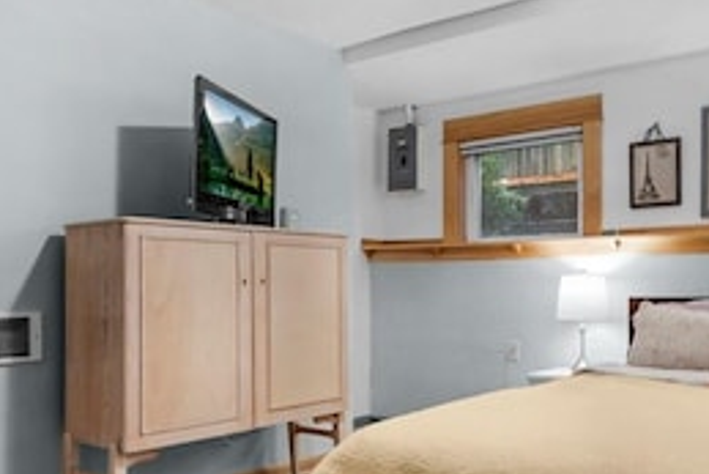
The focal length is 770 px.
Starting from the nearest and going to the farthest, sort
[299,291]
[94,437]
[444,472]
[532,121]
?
[444,472]
[94,437]
[299,291]
[532,121]

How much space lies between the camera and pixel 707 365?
2.98 metres

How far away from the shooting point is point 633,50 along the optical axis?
376cm

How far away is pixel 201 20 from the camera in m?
3.66

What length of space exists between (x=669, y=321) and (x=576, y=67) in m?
1.56

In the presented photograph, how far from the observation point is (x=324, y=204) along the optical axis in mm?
4180

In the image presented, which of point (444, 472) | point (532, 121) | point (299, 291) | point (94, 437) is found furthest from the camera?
point (532, 121)

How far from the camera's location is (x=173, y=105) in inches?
139

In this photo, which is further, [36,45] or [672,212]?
[672,212]

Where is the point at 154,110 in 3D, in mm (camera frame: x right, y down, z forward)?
(-818, -513, 3466)

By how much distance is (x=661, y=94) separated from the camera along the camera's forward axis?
3.85 m

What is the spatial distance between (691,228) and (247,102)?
2.20 meters

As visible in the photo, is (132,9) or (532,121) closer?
(132,9)

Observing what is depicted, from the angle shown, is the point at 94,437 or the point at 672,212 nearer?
the point at 94,437

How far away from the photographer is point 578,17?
133 inches

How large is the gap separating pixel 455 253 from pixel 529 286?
55 cm

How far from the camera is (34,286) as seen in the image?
305 cm

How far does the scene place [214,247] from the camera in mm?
3062

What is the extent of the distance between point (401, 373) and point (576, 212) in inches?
60.4

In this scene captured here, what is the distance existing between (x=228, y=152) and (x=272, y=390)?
1.01 m

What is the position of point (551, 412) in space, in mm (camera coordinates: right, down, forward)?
(585, 518, 2159)

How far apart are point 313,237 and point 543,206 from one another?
1634 mm

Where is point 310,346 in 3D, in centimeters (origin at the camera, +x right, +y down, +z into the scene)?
(-17, 49, 340)
